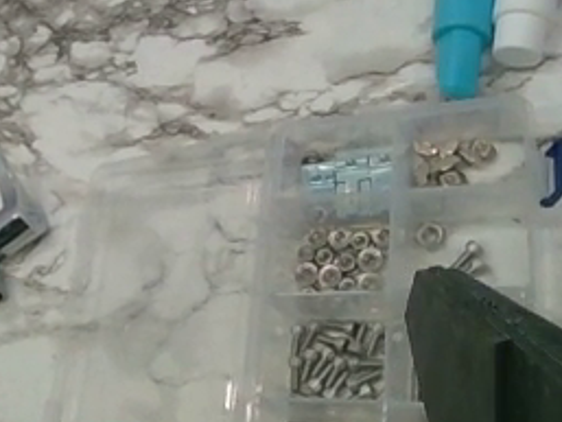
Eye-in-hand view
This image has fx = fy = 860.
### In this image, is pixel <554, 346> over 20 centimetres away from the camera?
no

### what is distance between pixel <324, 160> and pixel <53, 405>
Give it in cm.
They're about 21.5 centimetres apart.

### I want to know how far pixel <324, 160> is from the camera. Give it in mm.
Its depth is about 492 millimetres.

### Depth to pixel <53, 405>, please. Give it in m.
About 0.503 metres from the camera.

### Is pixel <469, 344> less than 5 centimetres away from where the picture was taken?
no

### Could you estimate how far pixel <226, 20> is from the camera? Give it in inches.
22.4 inches or so.

